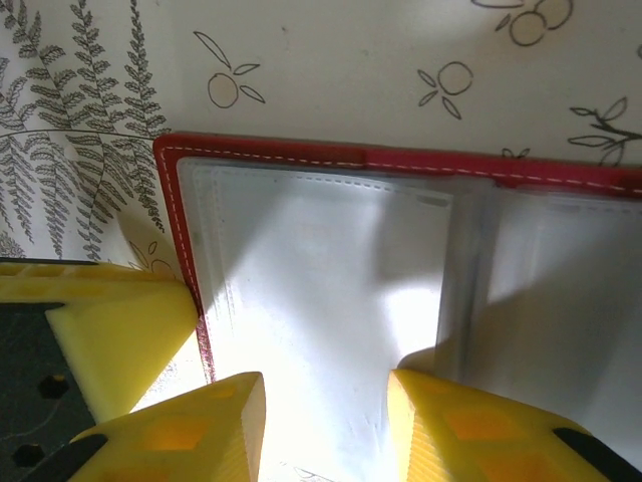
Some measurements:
What's the straight-line gap from fingertip to the pocket located at (321, 261), in m? Tell me briefly. Answer: Around 0.031 meters to the pocket located at (321, 261).
